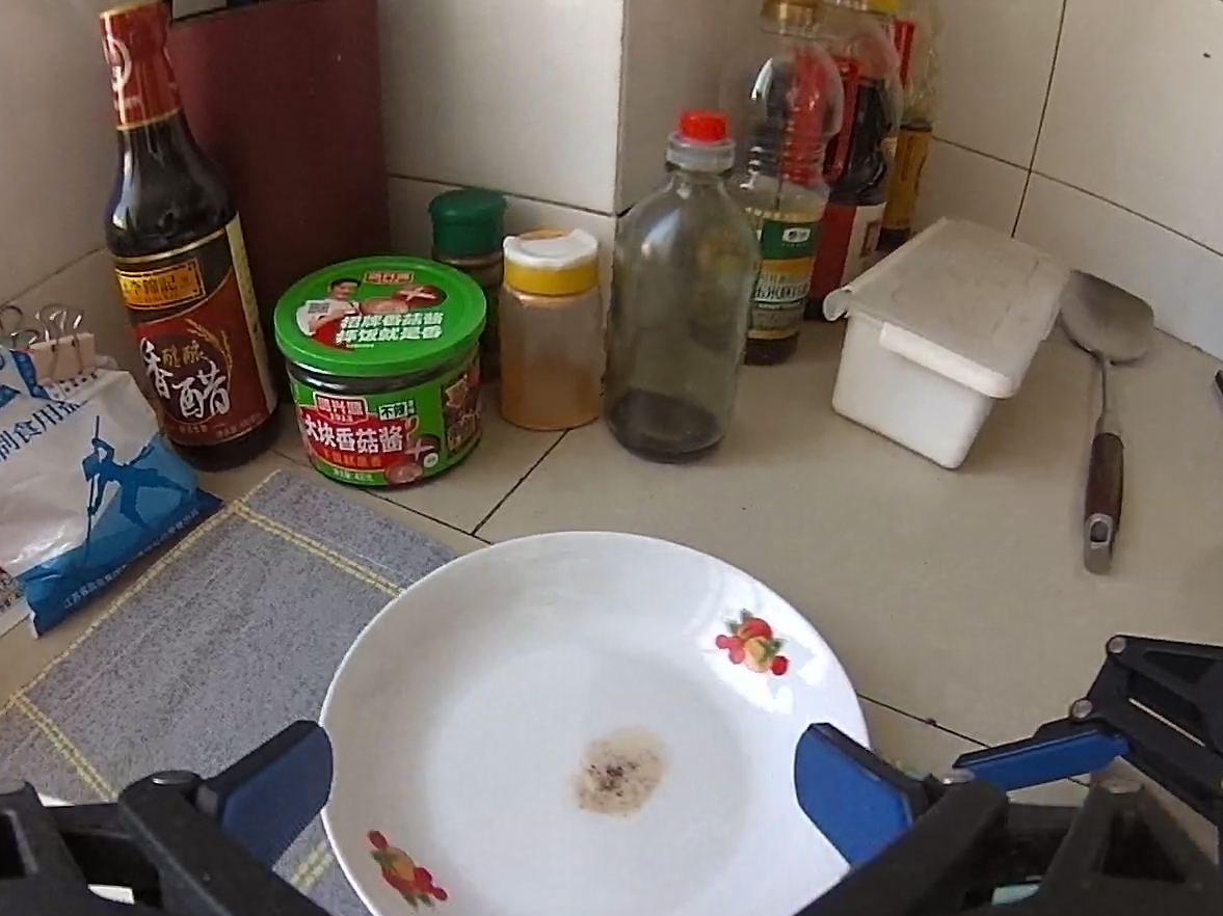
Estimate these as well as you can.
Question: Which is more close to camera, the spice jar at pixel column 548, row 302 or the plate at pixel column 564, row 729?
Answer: the plate

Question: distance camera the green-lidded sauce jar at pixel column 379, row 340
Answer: about 33.2 centimetres

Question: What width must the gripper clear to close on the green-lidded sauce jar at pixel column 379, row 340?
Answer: about 9.1 centimetres

